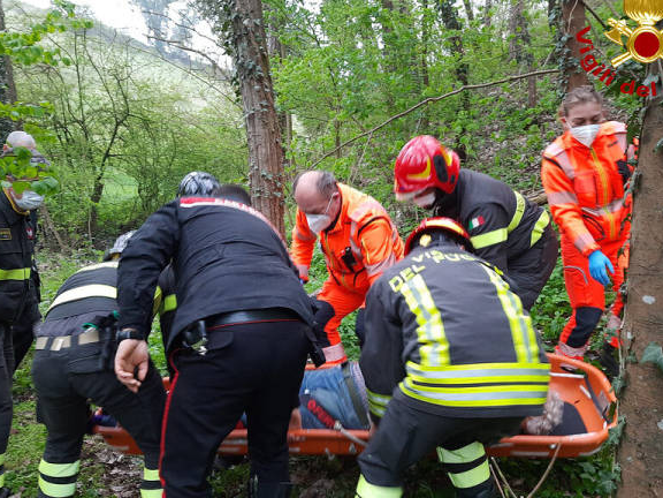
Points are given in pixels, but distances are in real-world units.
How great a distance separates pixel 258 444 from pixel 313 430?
438 millimetres

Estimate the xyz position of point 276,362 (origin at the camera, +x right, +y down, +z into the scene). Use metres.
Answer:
(-0.25, 0.52, 2.08)

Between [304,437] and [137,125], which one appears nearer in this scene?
[304,437]

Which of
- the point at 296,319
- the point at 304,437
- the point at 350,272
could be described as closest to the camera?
the point at 296,319

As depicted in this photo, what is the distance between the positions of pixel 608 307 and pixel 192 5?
14461mm

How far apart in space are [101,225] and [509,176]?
34.7ft

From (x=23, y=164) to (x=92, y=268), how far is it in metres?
0.70

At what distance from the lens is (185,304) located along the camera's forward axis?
2.10 metres

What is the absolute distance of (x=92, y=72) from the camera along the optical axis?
11504mm

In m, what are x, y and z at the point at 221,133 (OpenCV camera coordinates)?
(-3.08, -3.23, 12.65)

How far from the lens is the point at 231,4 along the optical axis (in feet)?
14.1

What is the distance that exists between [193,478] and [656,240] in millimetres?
2035

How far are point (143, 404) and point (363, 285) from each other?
74.1 inches

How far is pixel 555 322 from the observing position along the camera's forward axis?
441 centimetres

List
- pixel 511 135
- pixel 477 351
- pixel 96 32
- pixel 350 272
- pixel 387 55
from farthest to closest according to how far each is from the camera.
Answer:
pixel 96 32, pixel 511 135, pixel 387 55, pixel 350 272, pixel 477 351

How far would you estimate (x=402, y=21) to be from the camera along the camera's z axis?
6793 millimetres

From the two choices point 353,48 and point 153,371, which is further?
point 353,48

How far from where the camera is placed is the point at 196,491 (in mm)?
2085

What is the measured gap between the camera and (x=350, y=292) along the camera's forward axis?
153 inches

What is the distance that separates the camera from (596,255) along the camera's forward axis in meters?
3.30

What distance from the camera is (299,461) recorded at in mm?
3185

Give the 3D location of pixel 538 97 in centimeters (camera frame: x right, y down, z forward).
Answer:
(413, -304, 930)

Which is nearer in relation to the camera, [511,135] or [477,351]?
[477,351]
